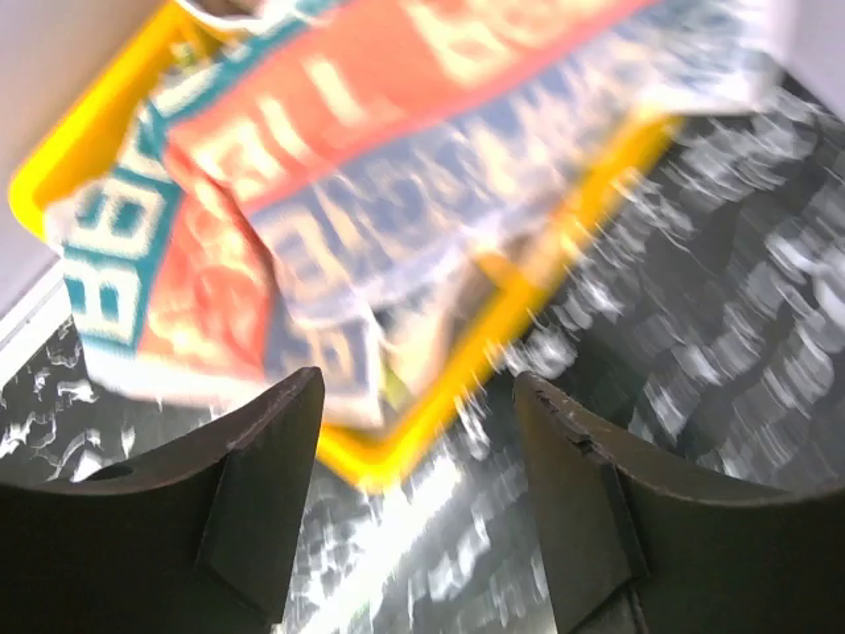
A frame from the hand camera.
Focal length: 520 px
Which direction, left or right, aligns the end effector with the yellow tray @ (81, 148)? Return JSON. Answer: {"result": "left"}
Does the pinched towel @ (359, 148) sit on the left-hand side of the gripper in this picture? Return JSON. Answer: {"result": true}
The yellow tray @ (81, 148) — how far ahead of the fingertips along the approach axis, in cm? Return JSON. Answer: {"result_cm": 14.7}
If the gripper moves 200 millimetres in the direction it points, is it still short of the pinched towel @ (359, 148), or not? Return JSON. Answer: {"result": false}
